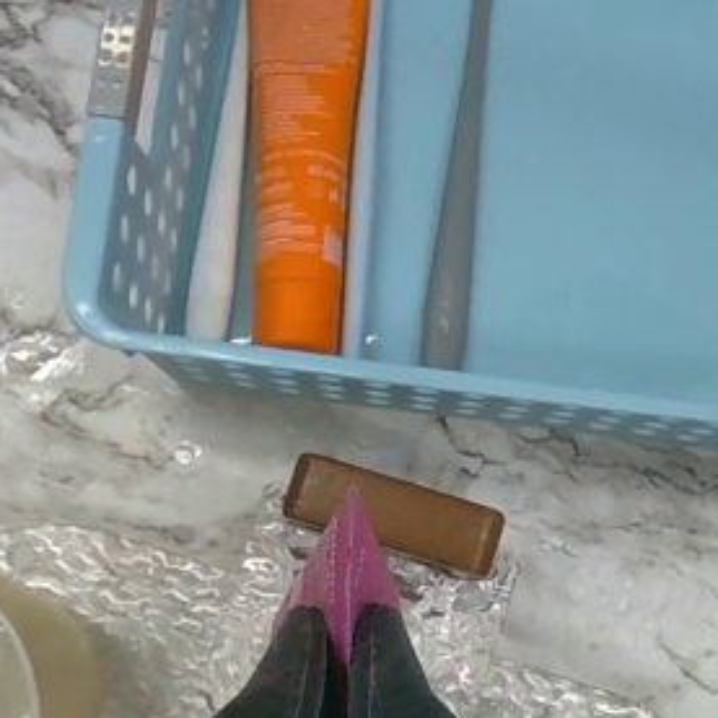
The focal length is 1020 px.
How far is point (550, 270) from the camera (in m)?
0.362
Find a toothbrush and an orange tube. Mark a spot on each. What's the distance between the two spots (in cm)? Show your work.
Toothbrush: at (457, 221), depth ~ 35.7 cm
Orange tube: at (309, 16), depth ~ 36.1 cm
Difference across the image ~ 9.1 cm
Depth difference = 36.1 - 35.7 = 0.4 cm
Straight-line distance = sqrt(difference across the image**2 + depth difference**2) = sqrt(9.1**2 + 0.4**2) = 9.1 cm
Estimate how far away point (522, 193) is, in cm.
36.6
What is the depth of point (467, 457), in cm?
35.7
